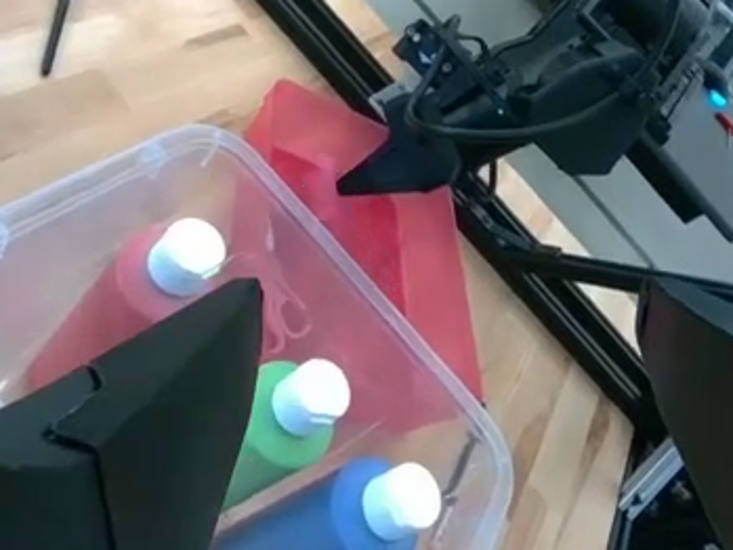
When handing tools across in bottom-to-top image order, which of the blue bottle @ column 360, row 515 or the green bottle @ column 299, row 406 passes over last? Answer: The green bottle
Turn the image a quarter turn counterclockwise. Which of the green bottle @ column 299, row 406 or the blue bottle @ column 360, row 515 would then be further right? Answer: The blue bottle
